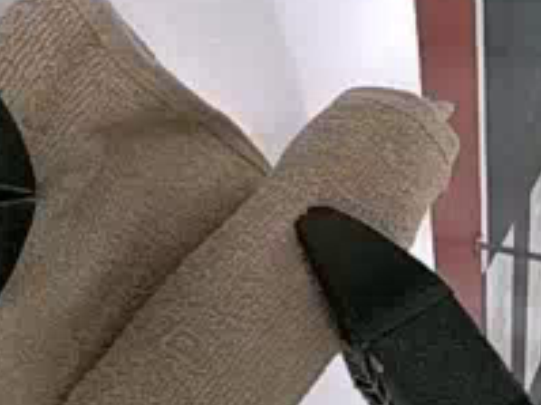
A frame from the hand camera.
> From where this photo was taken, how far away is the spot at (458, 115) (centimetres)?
294.6 centimetres
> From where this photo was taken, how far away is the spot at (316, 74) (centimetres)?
36.2 centimetres
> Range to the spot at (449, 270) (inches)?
131.1 inches
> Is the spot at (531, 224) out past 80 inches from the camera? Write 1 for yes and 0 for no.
1
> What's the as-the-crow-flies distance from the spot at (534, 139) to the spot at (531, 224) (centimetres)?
69.5 centimetres
